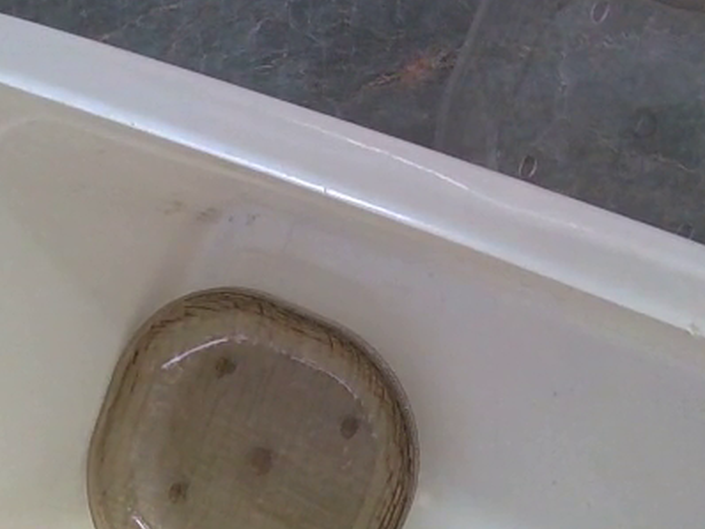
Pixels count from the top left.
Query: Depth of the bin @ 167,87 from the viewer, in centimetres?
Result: 13.6 centimetres
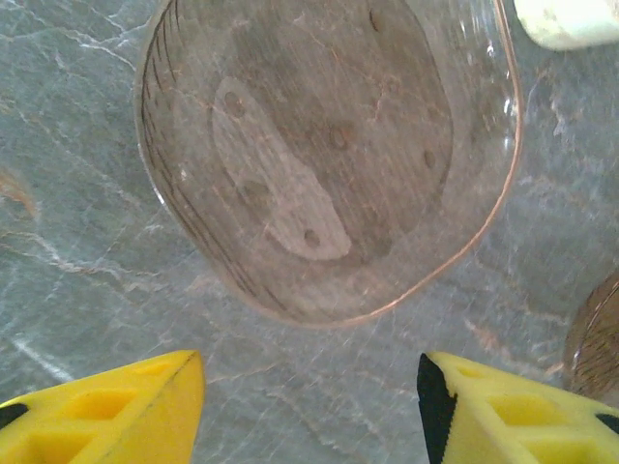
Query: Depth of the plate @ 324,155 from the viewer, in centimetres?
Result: 15.7 centimetres
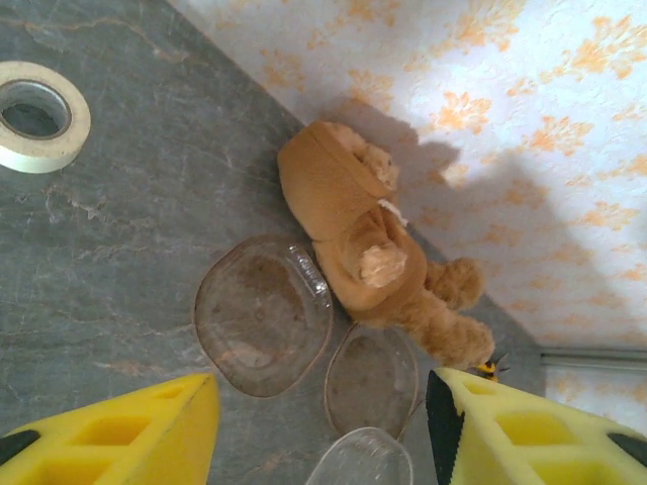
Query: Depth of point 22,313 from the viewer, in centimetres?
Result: 27.1 centimetres
